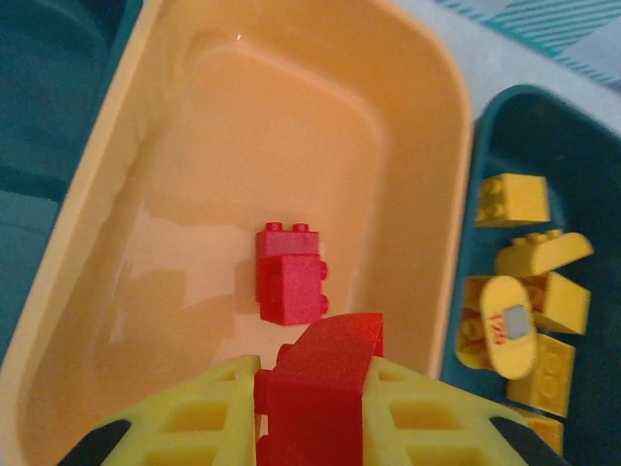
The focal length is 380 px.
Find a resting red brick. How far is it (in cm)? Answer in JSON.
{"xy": [288, 277], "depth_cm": 16.6}
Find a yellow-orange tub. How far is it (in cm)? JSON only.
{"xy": [194, 165], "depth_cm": 20.3}
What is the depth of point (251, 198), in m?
0.214
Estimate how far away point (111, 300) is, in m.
0.178
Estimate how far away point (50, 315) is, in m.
0.122
